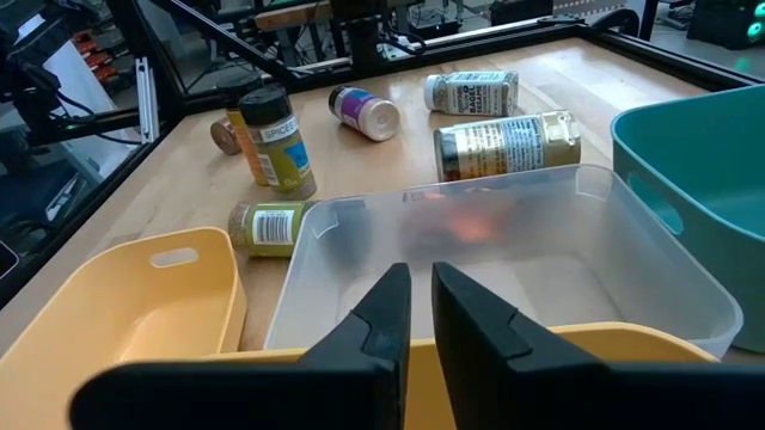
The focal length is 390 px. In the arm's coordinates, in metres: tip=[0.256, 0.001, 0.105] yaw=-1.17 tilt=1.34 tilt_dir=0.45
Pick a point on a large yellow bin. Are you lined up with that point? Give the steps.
Large yellow bin: at (147, 305)
Spot straight below the gripper: (432, 373)
Gap right in the picture: about -0.219 m
Gap up in the picture: about 0.132 m
Picture right, in the arm's axes = (cos(yaw), sin(yaw)) = (cos(-1.17), sin(-1.17)) = (0.390, -0.921)
Picture up, in the arm's axes = (-sin(yaw), cos(yaw)) = (0.921, 0.390)
Move = gap right * picture right + gap up * picture up = -0.219 * (0.390, -0.921) + 0.132 * (0.921, 0.390) = (0.036, 0.253) m
Target = tip + move = (0.256, 0.001) + (0.036, 0.253) = (0.292, 0.254) m
Length of the move = sqrt(0.036^2 + 0.253^2) = 0.256 m
Lined up (within 0.02 m)? 0.256 >= 0.02, so no
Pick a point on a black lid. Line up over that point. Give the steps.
Black lid: at (264, 105)
Spot straight below the gripper: (432, 373)
Gap right in the picture: about -0.123 m
Gap up in the picture: about 0.273 m
Picture right, in the arm's axes = (cos(yaw), sin(yaw)) = (cos(-1.17), sin(-1.17)) = (0.390, -0.921)
Picture up, in the arm's axes = (-sin(yaw), cos(yaw)) = (0.921, 0.390)
Move = gap right * picture right + gap up * picture up = -0.123 * (0.390, -0.921) + 0.273 * (0.921, 0.390) = (0.203, 0.220) m
Target = tip + move = (0.256, 0.001) + (0.203, 0.220) = (0.459, 0.221) m
Length of the move = sqrt(0.203^2 + 0.220^2) = 0.299 m
Lined up before moving (within 0.02 m)? 0.299 >= 0.02, so no
